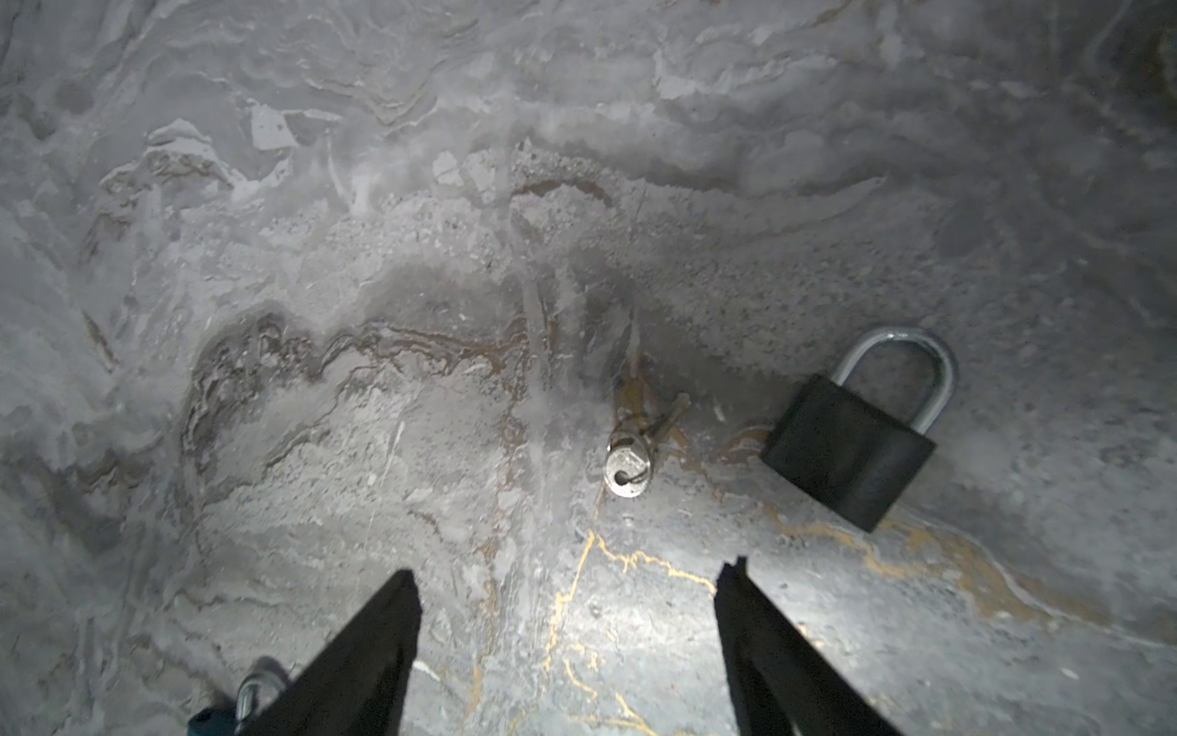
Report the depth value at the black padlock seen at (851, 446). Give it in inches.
4 in.
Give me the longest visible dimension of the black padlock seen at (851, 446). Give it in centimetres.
5 cm, roughly.
